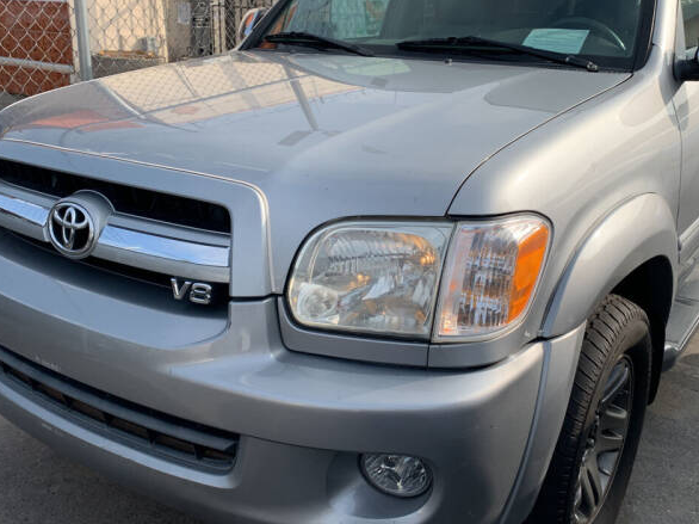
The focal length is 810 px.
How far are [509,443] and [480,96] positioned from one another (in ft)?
3.19

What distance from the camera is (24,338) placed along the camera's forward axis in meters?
1.97

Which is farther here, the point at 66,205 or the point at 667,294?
the point at 667,294

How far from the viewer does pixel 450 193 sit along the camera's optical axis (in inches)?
64.8

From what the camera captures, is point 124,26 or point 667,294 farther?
point 124,26

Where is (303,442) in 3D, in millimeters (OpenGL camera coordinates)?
(-90, -355, -1611)

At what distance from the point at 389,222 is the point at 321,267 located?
0.55ft

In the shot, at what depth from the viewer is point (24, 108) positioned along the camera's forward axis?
2.41m

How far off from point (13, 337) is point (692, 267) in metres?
2.37

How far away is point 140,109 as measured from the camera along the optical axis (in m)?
2.22

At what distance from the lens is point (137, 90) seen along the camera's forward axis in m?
2.47

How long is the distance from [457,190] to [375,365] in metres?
0.39

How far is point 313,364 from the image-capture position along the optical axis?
65.5 inches

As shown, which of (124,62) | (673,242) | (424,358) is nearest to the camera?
(424,358)

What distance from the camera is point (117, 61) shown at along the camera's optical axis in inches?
291

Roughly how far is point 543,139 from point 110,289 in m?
1.05

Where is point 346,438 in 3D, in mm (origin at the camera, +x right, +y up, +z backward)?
(-5, -344, -1587)

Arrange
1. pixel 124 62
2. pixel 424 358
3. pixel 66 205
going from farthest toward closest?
pixel 124 62, pixel 66 205, pixel 424 358

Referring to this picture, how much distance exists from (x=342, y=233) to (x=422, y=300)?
8.4 inches

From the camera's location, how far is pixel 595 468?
7.38 feet

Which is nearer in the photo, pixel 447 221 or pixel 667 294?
pixel 447 221

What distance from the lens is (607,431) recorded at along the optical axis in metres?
2.28

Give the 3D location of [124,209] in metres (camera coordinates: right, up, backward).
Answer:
(-0.52, 0.12, -1.91)
